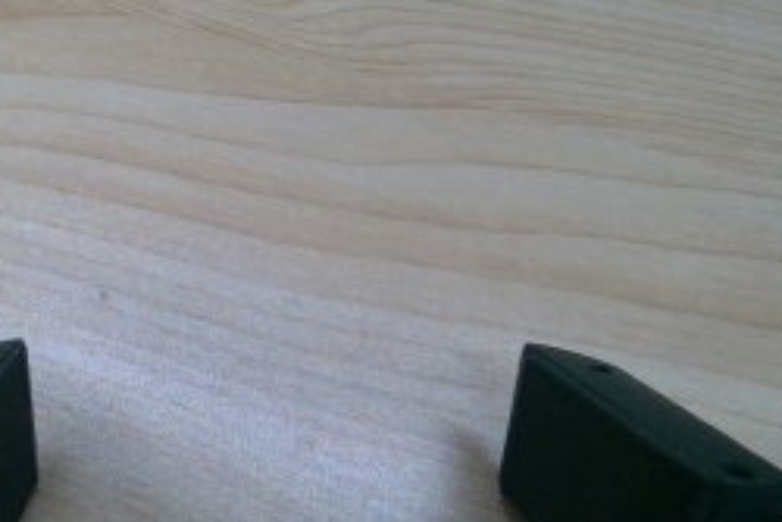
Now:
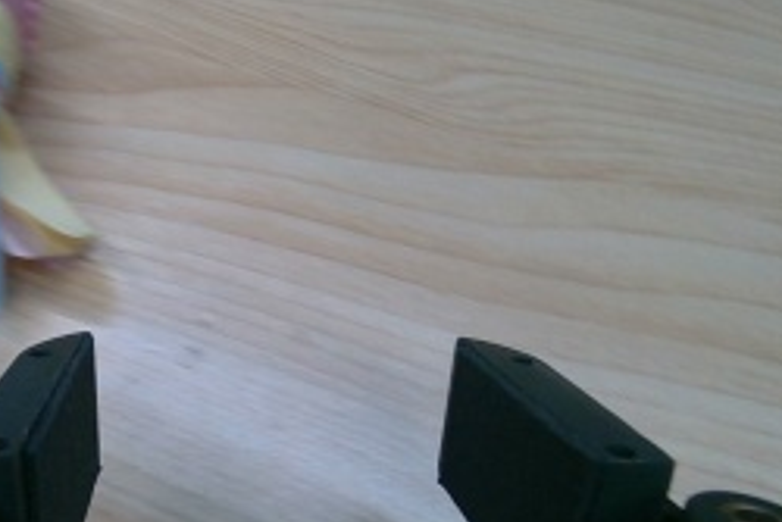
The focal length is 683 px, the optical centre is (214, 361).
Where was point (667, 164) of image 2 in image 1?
[542, 88]
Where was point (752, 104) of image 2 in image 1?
[636, 21]
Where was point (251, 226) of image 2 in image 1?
[59, 175]
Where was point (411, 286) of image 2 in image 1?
[242, 236]
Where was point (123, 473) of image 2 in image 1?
out of view
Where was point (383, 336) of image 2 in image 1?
[204, 296]
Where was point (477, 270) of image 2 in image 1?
[320, 215]
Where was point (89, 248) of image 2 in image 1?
out of view
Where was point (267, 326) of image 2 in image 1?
[67, 291]
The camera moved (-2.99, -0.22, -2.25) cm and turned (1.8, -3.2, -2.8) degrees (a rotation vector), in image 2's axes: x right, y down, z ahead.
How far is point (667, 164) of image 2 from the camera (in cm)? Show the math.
In image 1: (542, 88)
Lens distortion: small
Without the rotation = (542, 88) rotated by (-1.8, 3.2, 2.8) degrees = (599, 122)
Shift in x = 599 − 667 = -68 px
Pixels from centre = 599 − 214 = 385 px
Depth = (focal length × move right − pixels from centre × move ahead) / shift = (683 × (-2.99) − 385 × (-2.25)) / (-68) = (-2042.17 − (-866.25)) / (-68) = -1175.92 / (-68) = 17.3 cm
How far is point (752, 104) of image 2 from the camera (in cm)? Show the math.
In image 1: (636, 21)
Lens distortion: small
Without the rotation = (636, 21) rotated by (-1.8, 3.2, 2.8) degrees = (700, 57)
Shift in x = 700 − 752 = -52 px
Pixels from centre = 700 − 214 = 486 px
Depth = (focal length × move right − pixels from centre × move ahead) / shift = (683 × (-2.99) − 486 × (-2.25)) / (-52) = (-2042.17 − (-1093.5)) / (-52) = -948.67 / (-52) = 18.2 cm
